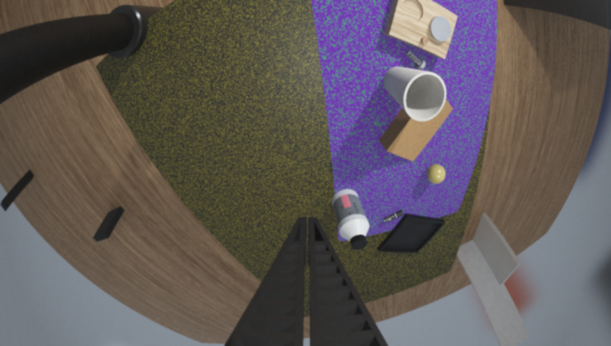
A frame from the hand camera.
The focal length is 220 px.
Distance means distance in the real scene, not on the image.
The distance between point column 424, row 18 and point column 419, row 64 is 0.079 meters.
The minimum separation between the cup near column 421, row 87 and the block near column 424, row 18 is 0.041 meters.
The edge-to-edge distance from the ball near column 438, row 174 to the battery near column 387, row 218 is 0.106 meters.
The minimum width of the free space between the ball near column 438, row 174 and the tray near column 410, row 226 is 0.119 meters.
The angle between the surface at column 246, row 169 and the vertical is 90°.
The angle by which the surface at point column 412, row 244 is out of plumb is 90°.
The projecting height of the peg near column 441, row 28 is 0.007 meters.
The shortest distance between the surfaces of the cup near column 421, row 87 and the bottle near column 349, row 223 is 0.201 meters.
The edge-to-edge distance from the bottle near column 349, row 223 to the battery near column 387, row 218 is 0.098 meters.
